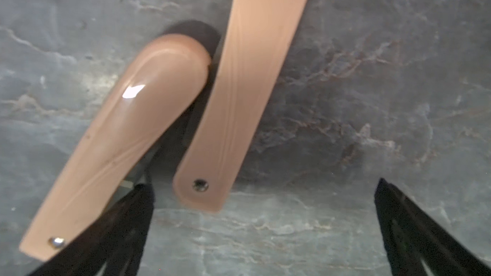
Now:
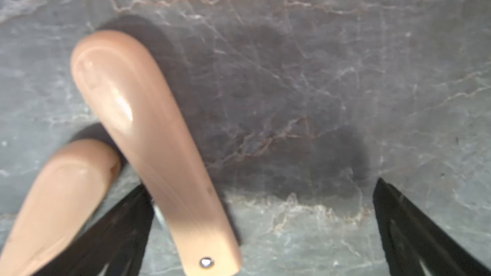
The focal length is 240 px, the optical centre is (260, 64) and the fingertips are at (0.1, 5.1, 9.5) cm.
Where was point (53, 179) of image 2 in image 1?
[147, 69]
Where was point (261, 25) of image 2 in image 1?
out of view
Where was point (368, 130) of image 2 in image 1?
[453, 65]
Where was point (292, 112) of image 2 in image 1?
[387, 34]
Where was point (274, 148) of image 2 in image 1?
[361, 71]
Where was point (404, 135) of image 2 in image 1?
[485, 76]
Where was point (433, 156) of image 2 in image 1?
out of view
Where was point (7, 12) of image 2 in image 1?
out of view
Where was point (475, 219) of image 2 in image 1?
out of view
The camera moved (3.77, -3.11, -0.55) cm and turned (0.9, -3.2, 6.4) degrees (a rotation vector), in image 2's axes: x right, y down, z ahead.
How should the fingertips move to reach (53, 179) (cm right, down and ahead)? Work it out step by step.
Match in image 1: (147, 69)
Lens distortion: small
With the camera's turn undone = (147, 69) rotated by (-0.9, 3.2, -6.4) degrees = (164, 84)
Shift in x = 164 - 53 = 111 px
Pixels from centre = 164 - 260 = -96 px
Depth = (focal length * move right - pixels from centre * move ahead) / shift = (240 * 3.77 - (-96) * (-0.55)) / 111 = (904.8 - 52.8) / 111 = 852 / 111 = 7.7 cm
Right of the camera ~ -6.6 cm
Down from the camera ~ 3.5 cm
From the fingertips = (right, down, depth) - fingertips = (-6.6, 3.5, 7.7) - (0.1, 5.1, 9.5) = (-6.7, -1.6, -1.8) cm
Is that point where the fingertips would close? no
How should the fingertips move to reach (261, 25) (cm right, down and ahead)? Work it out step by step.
Match in image 1: out of view, so can't triangulate
Estimated depth ~ 8.2 cm
Right of the camera = (x - centre x) * depth / focal length = (261 - 260) * 8.2 / 240 = 0.0 cm
Down from the camera = (y - centre y) * depth / focal length = (25 - 64) * 8.2 / 240 = -1.3 cm
From the fingertips = (right, down, depth) - fingertips = (0.0, -1.3, 8.2) - (0.1, 5.1, 9.5) = (-0.1, -6.4, -1.3) cm
Is that point where the fingertips would close? no
